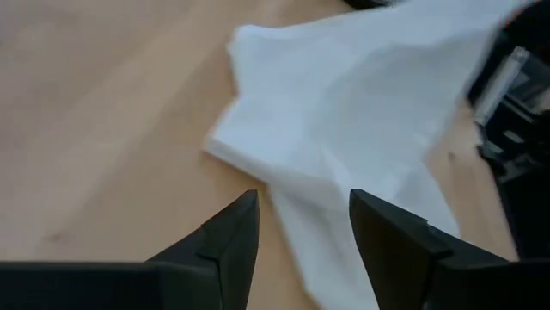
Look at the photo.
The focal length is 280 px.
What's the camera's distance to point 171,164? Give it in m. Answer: 0.200 meters
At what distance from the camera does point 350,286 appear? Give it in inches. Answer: 8.0 inches
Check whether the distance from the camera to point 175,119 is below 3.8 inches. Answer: No
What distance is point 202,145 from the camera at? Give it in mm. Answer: 221 millimeters
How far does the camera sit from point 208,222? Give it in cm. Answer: 7.7 centimeters
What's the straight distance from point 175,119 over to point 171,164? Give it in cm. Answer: 4.3 centimeters
